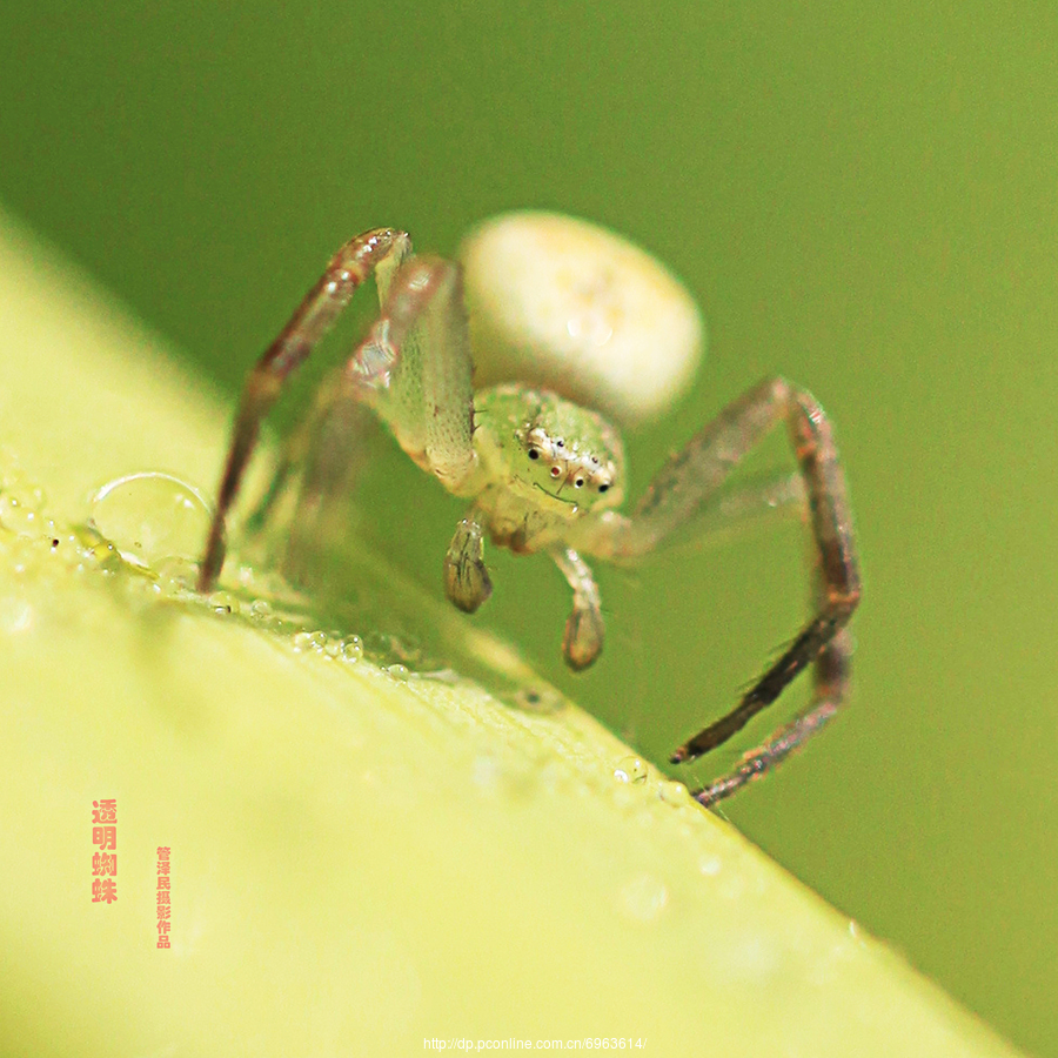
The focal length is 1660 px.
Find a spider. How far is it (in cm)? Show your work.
Location: (551, 434)
Endpoints: (321, 279), (848, 636)
Span in the image = √((848 - 321)² + (636 - 279)²) = 637 px
Physical span ≈ 1.1 cm
Depth = focal length · physical span / span in the image = 1660 · 1.1 / 637 = 2.9 cm
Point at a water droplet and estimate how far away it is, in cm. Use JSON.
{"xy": [151, 517], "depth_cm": 2.2}
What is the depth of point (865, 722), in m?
0.032
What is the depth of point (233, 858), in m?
0.016
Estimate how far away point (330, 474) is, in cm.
2.9
